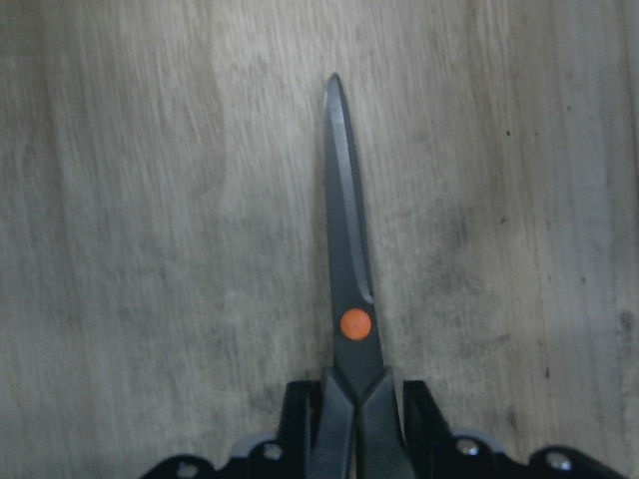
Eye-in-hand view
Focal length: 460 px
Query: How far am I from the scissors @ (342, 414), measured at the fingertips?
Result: 0.5 inches
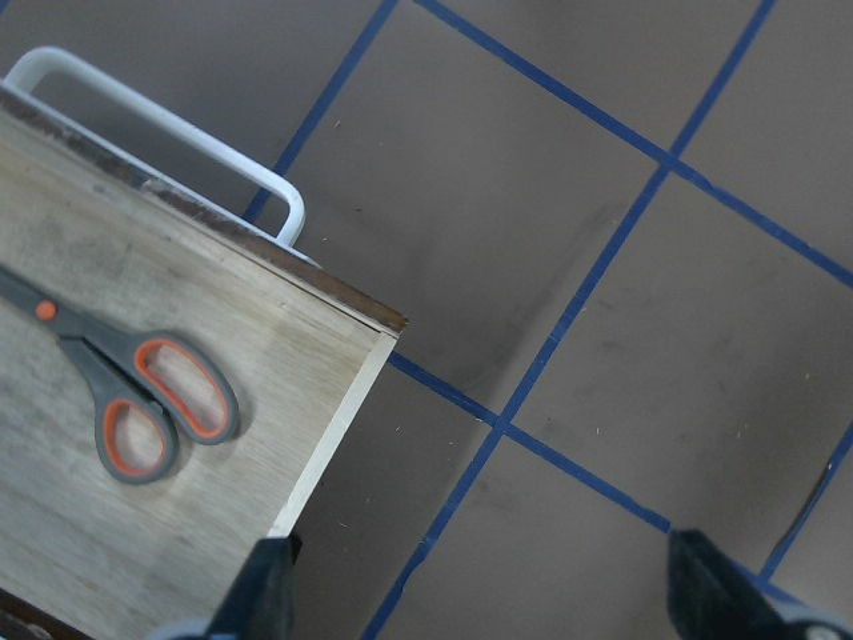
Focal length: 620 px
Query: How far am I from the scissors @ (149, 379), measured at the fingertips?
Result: 9.5 inches
